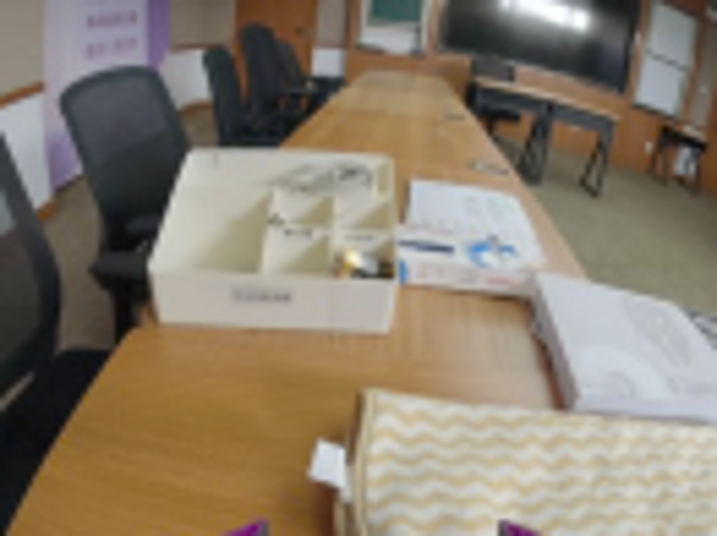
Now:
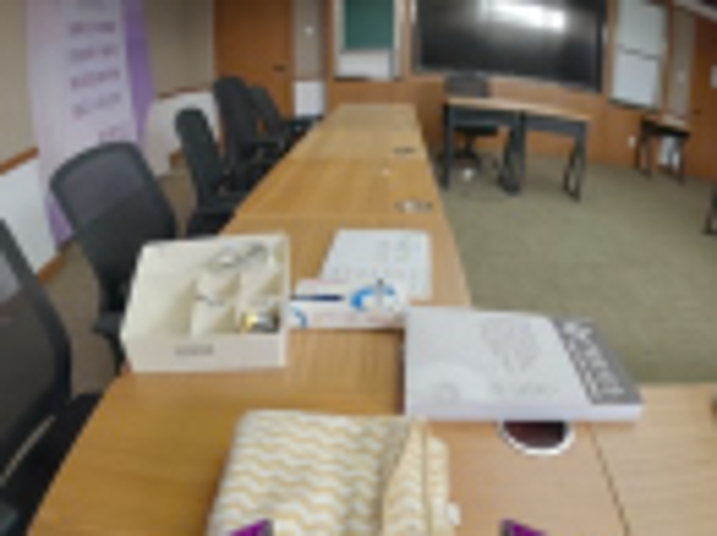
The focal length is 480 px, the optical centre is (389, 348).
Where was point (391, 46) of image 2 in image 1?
[418, 22]
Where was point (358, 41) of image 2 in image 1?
[385, 13]
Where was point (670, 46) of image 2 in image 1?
[697, 58]
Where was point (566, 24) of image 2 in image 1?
[590, 24]
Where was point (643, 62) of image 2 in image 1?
[669, 70]
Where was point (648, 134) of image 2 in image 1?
[666, 141]
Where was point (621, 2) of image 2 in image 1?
[654, 8]
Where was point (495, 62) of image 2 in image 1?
[517, 52]
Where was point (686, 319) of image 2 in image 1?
hidden
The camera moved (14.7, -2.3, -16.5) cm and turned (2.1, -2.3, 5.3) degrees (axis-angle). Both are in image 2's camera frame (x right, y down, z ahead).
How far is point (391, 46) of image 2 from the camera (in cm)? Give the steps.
Match in image 1: (418, 22)
Lens distortion: too large to triangulate
Depth by eye ≈ 458.7 cm
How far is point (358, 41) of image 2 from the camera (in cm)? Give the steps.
Match in image 1: (385, 13)
Lens distortion: too large to triangulate
Depth by eye ≈ 454.5 cm
